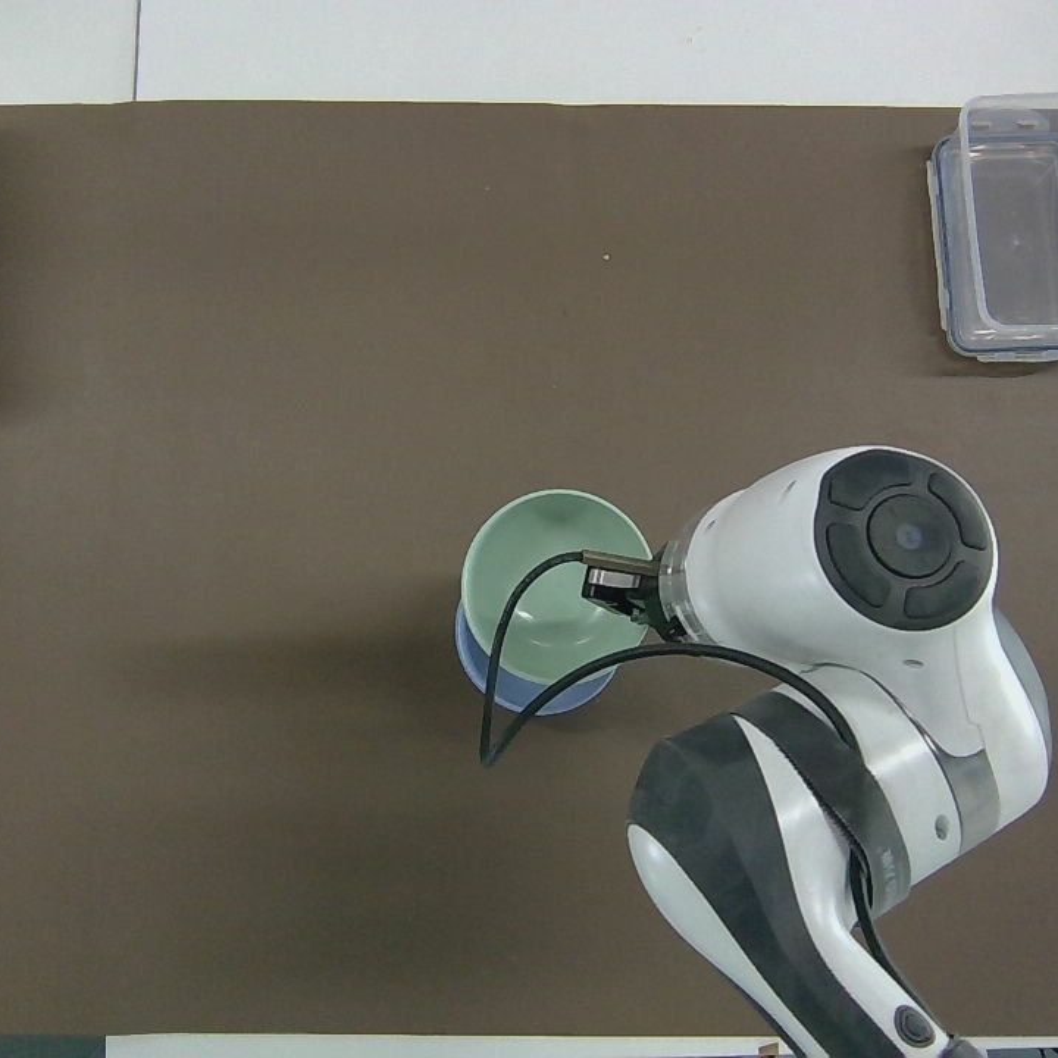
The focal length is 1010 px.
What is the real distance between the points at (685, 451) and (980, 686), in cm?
50.2
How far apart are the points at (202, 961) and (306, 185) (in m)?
0.662
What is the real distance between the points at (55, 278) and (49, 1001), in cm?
60.5
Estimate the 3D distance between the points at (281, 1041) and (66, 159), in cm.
77.5
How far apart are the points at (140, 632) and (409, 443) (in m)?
0.276
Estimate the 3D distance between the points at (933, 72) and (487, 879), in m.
0.805
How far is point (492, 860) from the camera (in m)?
0.829
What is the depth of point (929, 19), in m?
0.913
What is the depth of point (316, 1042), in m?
0.811
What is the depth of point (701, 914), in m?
0.380
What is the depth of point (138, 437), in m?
0.866
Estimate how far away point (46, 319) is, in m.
0.879
